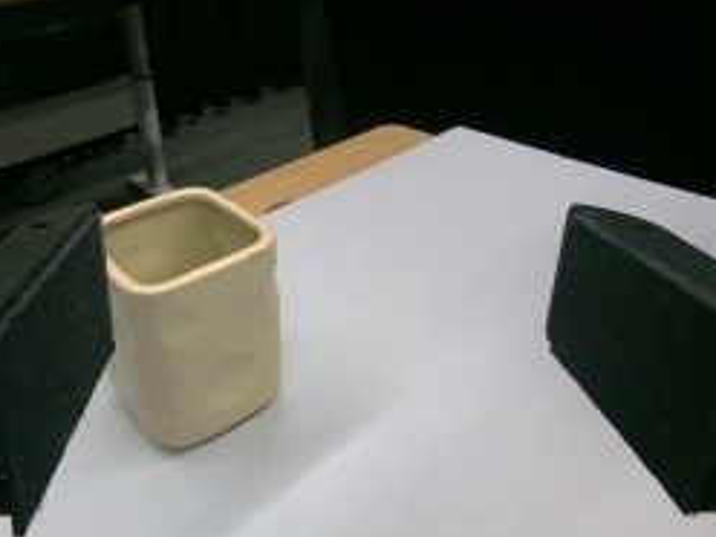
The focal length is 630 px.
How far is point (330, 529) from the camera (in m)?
0.290
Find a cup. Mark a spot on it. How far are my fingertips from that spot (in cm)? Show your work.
Where the fingertips would meet: at (316, 245), depth ≈ 10.8 cm
Cup: at (191, 368), depth ≈ 29.8 cm
Ahead = object depth - fingertip depth = 29.8 - 10.8 = 19.0 cm
Right of the fingertips ≈ -5.1 cm
Down from the fingertips ≈ 5.0 cm
Total distance = sqrt(ahead^2 + right^2 + down^2) = sqrt(19.0^2 + (-5.1)^2 + 5.0^2) = 20.3 cm
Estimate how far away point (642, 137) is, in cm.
96.0
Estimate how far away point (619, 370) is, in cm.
9.5
